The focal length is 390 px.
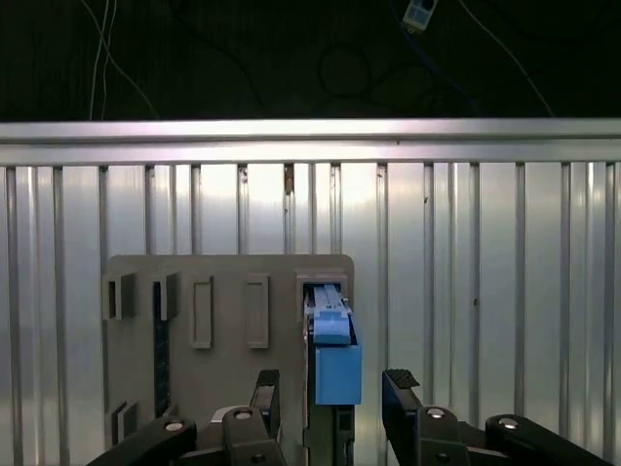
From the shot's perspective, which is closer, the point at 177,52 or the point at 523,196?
the point at 523,196

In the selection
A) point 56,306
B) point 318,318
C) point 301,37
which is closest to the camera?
point 318,318

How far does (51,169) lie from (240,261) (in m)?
0.18

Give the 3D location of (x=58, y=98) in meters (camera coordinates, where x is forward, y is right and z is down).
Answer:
(1.153, -0.758, -0.404)

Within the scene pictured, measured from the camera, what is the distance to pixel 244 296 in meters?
0.32

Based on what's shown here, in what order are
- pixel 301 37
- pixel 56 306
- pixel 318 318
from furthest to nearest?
pixel 301 37 → pixel 56 306 → pixel 318 318

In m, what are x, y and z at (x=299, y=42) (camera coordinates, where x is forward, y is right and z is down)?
(1.144, -0.032, -0.563)

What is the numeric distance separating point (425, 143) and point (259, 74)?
94.1 cm

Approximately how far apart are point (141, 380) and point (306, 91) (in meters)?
1.00

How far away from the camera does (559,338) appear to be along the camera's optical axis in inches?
13.09

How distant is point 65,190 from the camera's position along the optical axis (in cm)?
32.9

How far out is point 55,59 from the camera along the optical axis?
1153 millimetres

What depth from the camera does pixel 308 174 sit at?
1.088 ft

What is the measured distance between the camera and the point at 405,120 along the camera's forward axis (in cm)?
32.8

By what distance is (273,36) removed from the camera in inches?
45.05

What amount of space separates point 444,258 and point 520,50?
1111 mm

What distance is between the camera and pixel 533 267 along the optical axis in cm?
33.2

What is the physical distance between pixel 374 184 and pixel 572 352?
0.737ft

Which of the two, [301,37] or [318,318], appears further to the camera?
[301,37]

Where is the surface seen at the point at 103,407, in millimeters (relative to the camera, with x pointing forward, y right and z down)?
(330, -180, 151)

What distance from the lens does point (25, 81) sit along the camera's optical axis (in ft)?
3.78

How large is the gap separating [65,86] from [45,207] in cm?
105.6

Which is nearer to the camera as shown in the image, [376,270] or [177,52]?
[376,270]
